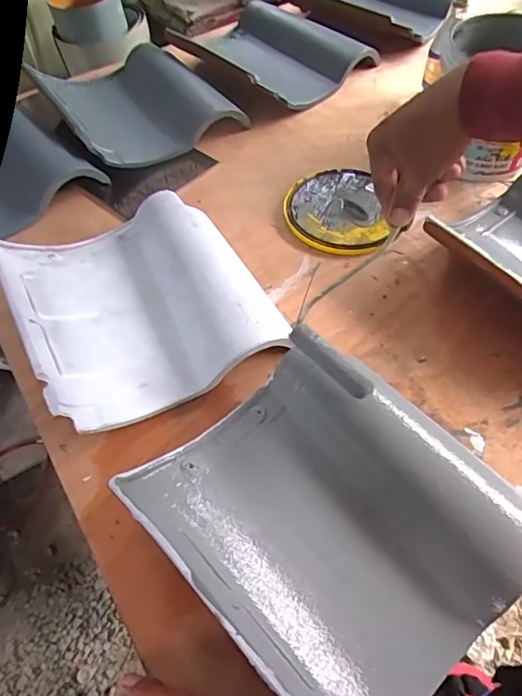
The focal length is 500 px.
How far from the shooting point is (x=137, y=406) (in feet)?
1.938

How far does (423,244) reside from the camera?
761 millimetres

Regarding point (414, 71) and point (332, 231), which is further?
point (414, 71)

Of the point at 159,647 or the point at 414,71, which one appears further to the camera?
the point at 414,71

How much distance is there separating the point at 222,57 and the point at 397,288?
0.617 m

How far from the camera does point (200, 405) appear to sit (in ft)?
1.999

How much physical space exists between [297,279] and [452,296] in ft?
0.717

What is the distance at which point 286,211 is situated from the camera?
80.2cm

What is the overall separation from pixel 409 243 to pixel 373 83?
0.489 m

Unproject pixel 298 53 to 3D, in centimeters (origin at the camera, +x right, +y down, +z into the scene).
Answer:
(7.8, -61.8, 105.0)

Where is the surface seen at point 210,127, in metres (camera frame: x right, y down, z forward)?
(-0.092, -0.403, 0.914)

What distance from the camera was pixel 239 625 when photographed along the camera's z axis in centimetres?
41.5

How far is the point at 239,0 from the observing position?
1645 millimetres

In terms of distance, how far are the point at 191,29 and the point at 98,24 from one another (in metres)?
0.296

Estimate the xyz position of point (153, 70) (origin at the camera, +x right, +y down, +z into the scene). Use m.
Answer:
(-0.211, -0.542, 0.976)

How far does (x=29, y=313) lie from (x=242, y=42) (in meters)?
0.834

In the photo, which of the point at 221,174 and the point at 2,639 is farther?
the point at 2,639

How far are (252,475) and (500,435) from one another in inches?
11.43

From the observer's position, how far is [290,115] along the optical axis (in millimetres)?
992

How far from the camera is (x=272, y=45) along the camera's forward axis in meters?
1.076

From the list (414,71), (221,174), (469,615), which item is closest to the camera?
(469,615)

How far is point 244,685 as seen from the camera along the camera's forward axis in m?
0.456

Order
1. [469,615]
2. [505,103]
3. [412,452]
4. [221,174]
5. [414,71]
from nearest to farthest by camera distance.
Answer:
[505,103] → [469,615] → [412,452] → [221,174] → [414,71]
